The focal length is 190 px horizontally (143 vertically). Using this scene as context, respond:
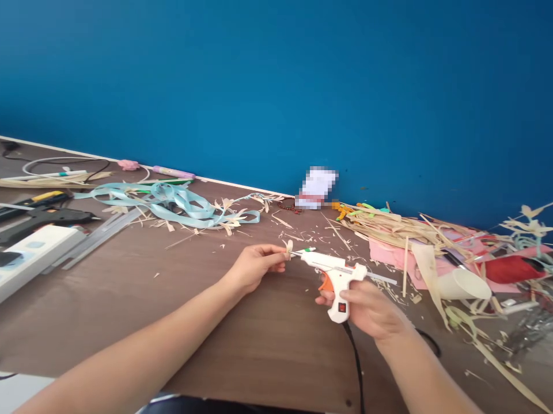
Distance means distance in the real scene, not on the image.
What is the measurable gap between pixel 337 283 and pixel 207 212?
33.3cm

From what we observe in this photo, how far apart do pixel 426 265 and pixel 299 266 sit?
11.62 inches

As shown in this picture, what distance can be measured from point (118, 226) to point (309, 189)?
0.437 meters

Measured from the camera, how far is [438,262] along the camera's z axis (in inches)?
17.71

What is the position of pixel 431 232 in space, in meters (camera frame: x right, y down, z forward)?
(0.431, 0.093, 0.498)

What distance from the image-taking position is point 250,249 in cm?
31.9

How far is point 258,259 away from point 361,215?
0.355 metres

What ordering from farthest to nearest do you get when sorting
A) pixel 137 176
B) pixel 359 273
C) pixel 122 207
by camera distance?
pixel 137 176 > pixel 122 207 > pixel 359 273

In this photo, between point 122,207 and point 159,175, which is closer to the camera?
point 122,207

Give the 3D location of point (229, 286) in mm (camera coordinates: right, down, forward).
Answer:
(-64, 147, 266)

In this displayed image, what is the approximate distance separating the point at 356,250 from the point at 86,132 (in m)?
1.400

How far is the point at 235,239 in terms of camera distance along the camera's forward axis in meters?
0.407

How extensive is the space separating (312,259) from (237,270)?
0.384ft

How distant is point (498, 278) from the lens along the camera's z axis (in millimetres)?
433

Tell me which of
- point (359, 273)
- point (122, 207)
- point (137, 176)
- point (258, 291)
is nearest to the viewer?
point (359, 273)

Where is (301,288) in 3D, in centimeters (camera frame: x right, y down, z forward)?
(4.8, 20.4, 35.3)

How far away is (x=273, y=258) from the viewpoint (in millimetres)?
295

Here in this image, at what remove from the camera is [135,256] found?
348 mm

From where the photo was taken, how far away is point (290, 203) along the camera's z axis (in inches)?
21.10

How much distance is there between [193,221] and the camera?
0.417m

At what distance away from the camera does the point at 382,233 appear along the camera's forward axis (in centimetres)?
47.7

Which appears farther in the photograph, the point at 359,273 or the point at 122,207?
the point at 122,207
